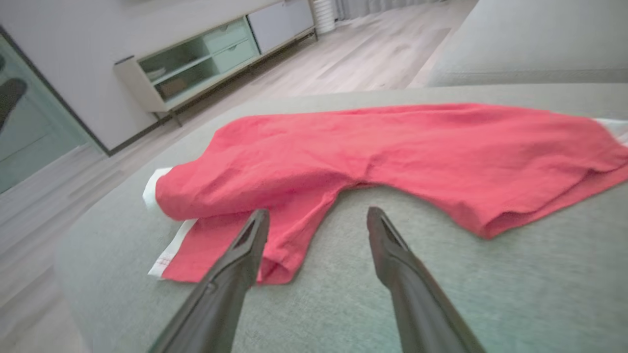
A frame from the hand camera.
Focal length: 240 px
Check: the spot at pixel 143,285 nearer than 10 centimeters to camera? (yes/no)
no
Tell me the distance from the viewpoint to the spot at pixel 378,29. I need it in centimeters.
234.7 centimeters
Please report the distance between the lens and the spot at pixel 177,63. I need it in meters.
1.799 meters
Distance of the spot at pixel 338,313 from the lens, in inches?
5.9 inches
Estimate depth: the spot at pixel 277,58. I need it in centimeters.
261.8 centimeters
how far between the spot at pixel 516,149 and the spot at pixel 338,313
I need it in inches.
6.9 inches
